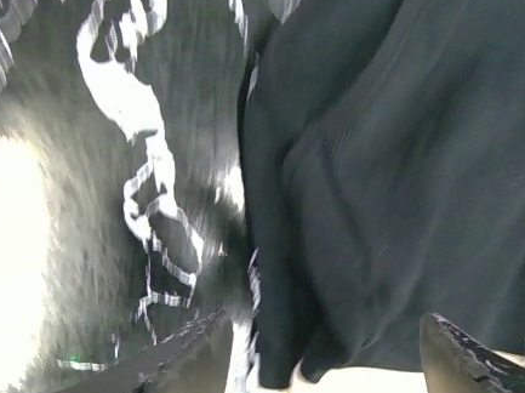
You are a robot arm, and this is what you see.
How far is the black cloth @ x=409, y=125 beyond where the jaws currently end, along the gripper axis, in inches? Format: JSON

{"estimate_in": 3.4}

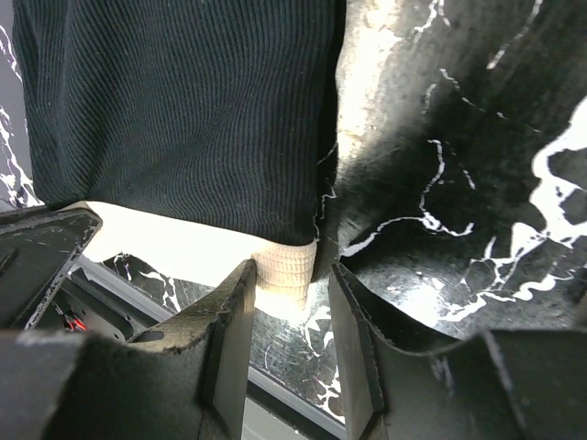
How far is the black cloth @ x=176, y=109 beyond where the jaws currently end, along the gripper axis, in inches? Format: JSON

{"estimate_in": 1.8}

